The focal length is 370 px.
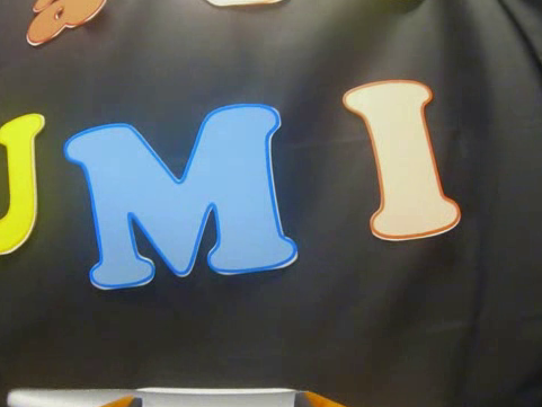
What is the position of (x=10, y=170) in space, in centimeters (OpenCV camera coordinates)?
(-55.2, -10.0, 63.7)

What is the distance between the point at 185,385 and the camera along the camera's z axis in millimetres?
636

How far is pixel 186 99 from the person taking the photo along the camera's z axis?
0.657m

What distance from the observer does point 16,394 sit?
61.7cm

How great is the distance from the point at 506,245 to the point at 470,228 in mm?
113

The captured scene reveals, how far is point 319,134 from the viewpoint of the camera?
2.147ft

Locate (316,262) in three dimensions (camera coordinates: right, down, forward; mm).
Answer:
(84, 119, 654)

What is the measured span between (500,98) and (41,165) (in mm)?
1038

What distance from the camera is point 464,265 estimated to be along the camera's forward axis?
68.0cm

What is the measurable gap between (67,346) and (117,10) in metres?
0.855

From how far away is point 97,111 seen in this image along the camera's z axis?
650 millimetres

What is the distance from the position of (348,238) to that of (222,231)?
231mm

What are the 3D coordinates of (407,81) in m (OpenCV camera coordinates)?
(0.283, -0.286, 0.670)

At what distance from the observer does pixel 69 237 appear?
0.635 meters

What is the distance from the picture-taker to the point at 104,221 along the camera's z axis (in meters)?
0.619

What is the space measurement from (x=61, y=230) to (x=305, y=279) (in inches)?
19.32

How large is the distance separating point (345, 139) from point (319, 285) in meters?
0.310

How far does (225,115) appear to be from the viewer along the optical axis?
642 mm
